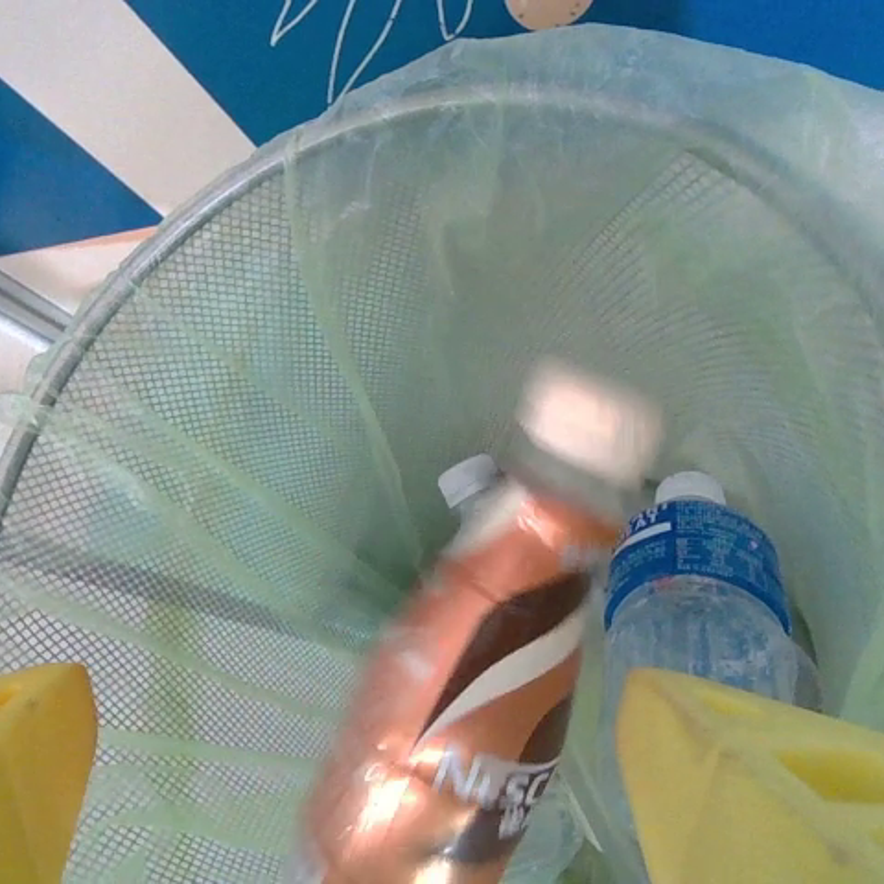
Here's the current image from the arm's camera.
Relative to the loose liner near (792, 166), is the camera's pointing error a rightward one? Answer: no
With sorted(objs, key=lambda o: o.x), would the loose liner near (792, 166) appear after or before a detection at the image's centre column? Answer: after
